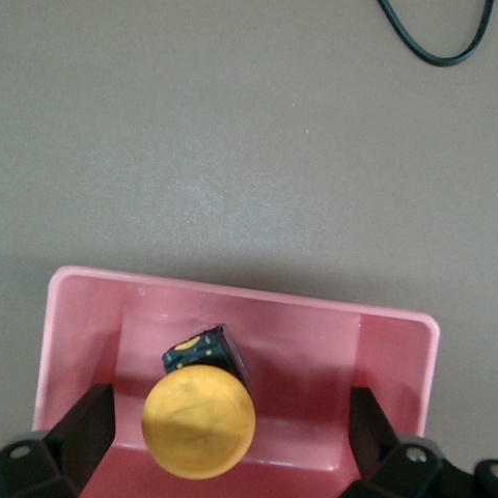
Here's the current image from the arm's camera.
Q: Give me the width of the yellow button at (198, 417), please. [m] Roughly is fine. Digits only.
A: 0.04
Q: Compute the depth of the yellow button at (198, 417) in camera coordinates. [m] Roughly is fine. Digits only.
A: 0.13
